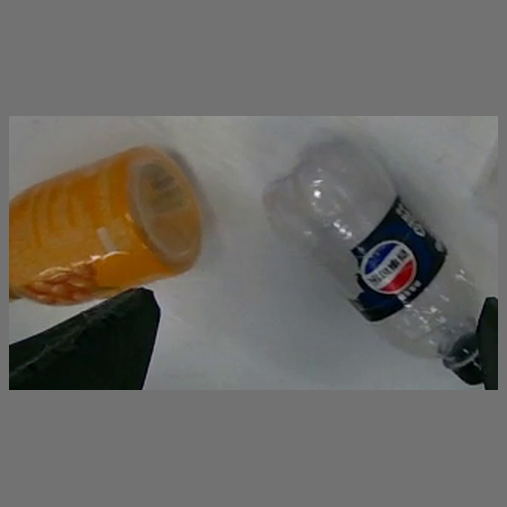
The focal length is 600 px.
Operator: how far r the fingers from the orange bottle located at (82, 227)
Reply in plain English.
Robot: I'd put it at 15.2 cm.
